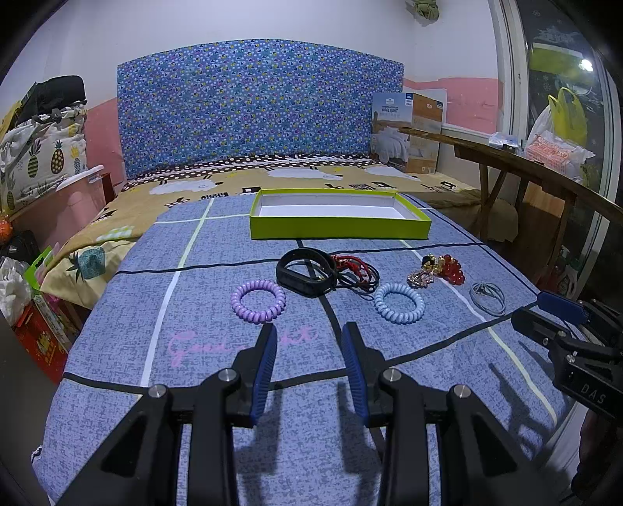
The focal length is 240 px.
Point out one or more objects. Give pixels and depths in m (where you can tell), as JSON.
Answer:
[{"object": "blue coil", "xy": [399, 303], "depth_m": 0.227}, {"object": "black band", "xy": [306, 274]}, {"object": "green box", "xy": [339, 228], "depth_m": 0.332}, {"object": "purple coil", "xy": [258, 302], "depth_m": 0.222}, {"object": "blue cloth", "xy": [218, 296], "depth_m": 0.226}]

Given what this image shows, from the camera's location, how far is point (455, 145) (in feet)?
1.696

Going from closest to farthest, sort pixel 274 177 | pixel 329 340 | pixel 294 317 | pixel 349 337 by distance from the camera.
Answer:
1. pixel 349 337
2. pixel 329 340
3. pixel 294 317
4. pixel 274 177

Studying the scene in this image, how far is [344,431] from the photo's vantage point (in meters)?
0.119

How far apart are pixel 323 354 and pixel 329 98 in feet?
5.306

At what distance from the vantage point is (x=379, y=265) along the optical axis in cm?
28.3

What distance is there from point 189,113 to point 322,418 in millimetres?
1563

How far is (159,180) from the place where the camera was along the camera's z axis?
0.989 meters

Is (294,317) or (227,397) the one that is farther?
(294,317)

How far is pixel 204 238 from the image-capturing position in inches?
13.15

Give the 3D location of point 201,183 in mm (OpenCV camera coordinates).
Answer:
(-467, -368, 924)

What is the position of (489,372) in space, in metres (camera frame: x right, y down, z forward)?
(0.153, 0.089, 0.145)

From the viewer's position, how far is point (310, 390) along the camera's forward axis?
14.4 cm

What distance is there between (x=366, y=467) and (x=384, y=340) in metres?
0.105

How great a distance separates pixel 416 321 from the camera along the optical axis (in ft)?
0.671

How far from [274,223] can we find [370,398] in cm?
27.9

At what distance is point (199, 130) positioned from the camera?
1.159m

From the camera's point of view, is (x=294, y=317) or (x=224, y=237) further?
(x=224, y=237)
